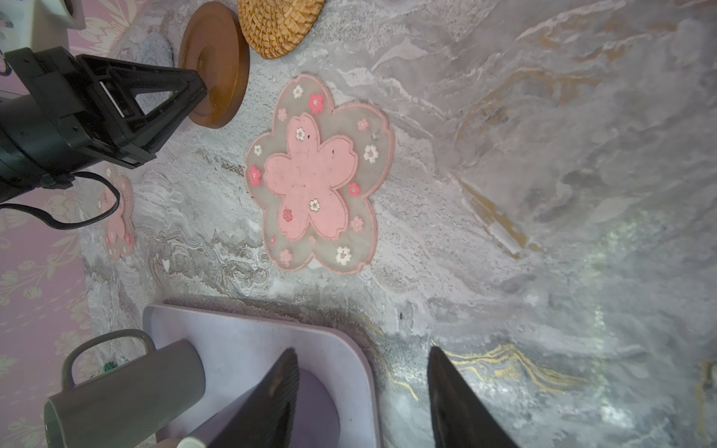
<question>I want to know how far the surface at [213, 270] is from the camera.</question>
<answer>Approx. 291 mm.</answer>
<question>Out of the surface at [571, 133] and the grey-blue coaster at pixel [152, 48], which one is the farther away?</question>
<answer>The grey-blue coaster at pixel [152, 48].</answer>
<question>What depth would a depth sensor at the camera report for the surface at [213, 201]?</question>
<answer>Approx. 281 mm.</answer>
